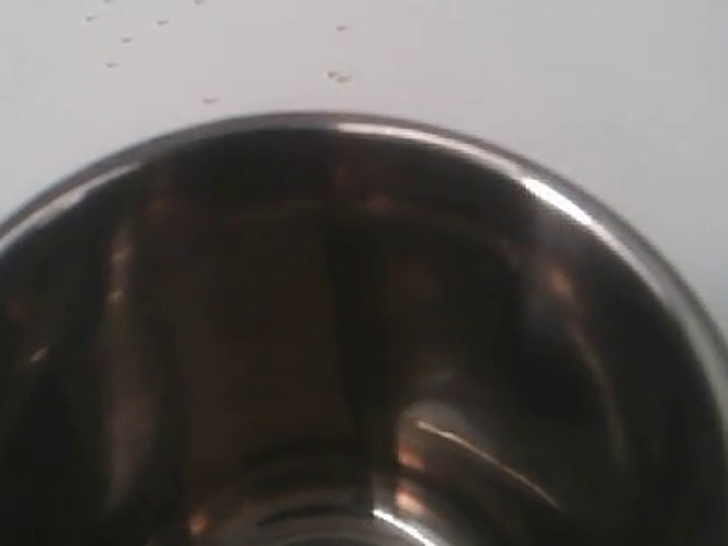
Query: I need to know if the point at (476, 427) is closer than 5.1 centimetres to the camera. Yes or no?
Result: No
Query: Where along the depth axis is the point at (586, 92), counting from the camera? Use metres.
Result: 0.205
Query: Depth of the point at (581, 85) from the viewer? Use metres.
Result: 0.207
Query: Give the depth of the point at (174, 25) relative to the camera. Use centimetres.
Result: 22.9
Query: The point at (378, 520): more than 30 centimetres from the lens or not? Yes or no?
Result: No
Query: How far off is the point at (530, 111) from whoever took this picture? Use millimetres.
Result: 202
